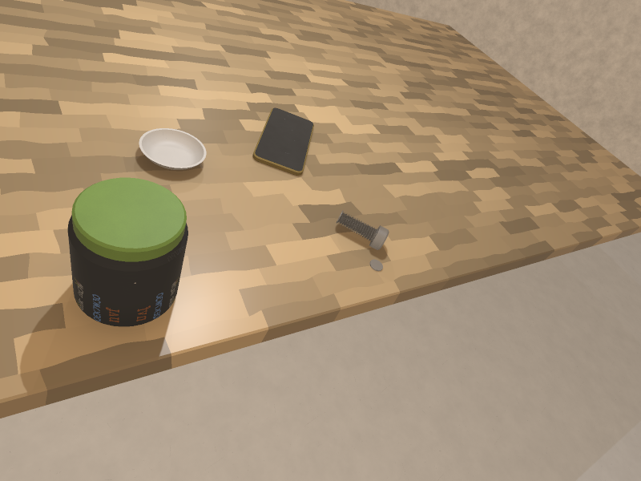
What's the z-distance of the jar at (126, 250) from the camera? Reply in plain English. Roughly 29.8 cm from the viewpoint.
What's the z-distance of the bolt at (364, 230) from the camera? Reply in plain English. Roughly 54.5 cm from the viewpoint.
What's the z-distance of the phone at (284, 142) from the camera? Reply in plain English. Roughly 64.3 cm from the viewpoint.
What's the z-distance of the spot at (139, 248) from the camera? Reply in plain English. Roughly 30.2 cm from the viewpoint.
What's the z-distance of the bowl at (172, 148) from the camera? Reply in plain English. Roughly 54.7 cm from the viewpoint.
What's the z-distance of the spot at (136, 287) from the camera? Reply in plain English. Roughly 32.6 cm from the viewpoint.
